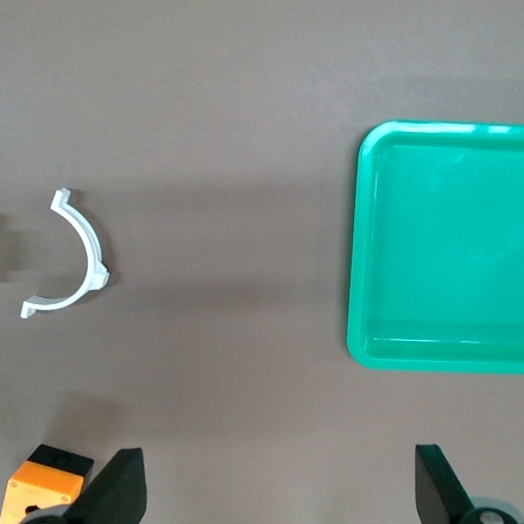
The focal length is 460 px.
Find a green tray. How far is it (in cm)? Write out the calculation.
Pixel: (521, 250)
Endpoints: (512, 374), (522, 126)
Span in pixels = sqrt((522 - 512)^2 + (374 - 126)^2) = 248 px
Actual span ≈ 26.8 cm
Distance from the camera = focal length * actual span / span in pixels = 460 * 26.8 / 248 = 49.7 cm
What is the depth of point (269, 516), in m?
0.613
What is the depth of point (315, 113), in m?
0.458
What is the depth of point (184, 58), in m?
0.442
